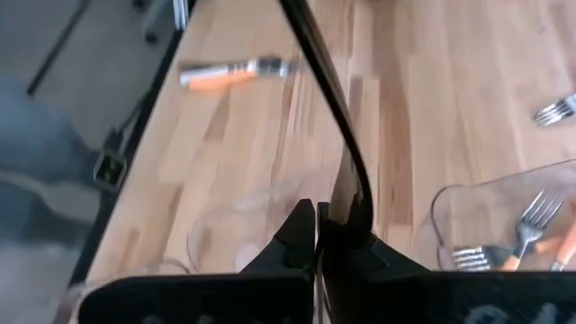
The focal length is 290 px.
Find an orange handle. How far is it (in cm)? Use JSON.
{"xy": [204, 84], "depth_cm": 48.1}
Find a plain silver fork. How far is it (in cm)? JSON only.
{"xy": [541, 211], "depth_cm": 34.0}
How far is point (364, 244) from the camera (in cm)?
7.1
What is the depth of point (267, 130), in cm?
43.5
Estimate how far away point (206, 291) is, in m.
0.03
